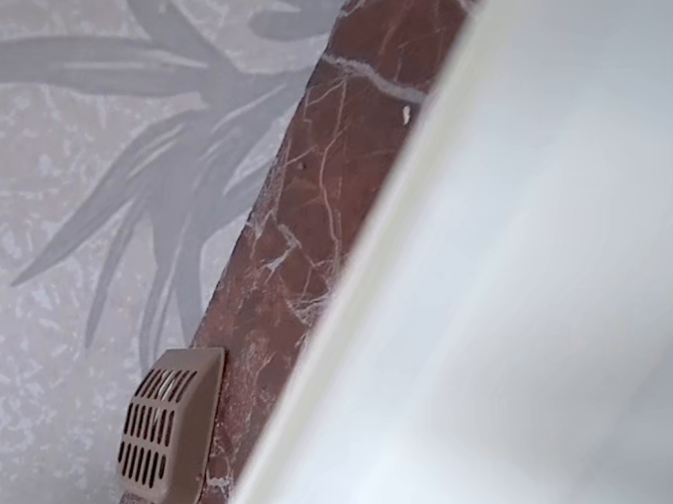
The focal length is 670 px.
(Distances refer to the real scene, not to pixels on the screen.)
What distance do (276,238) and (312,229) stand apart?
0.114ft

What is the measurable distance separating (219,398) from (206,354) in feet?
0.093

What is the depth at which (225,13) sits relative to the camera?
0.445 meters

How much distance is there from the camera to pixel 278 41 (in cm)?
46.8

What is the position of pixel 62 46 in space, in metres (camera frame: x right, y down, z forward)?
(-0.171, -0.119, 0.403)

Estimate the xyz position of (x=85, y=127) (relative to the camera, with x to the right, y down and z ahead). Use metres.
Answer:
(-0.167, -0.076, 0.425)

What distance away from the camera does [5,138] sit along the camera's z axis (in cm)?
40.3

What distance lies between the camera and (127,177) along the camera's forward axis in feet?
1.473

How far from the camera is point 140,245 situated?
47.1 centimetres

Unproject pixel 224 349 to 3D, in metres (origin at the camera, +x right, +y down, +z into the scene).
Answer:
(-0.071, 0.056, 0.401)

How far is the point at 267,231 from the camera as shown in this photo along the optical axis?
40.6 cm

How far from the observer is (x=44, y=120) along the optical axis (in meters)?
0.412

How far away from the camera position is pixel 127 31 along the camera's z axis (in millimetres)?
419

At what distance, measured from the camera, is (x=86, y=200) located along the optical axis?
441 mm

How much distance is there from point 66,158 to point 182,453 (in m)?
0.198
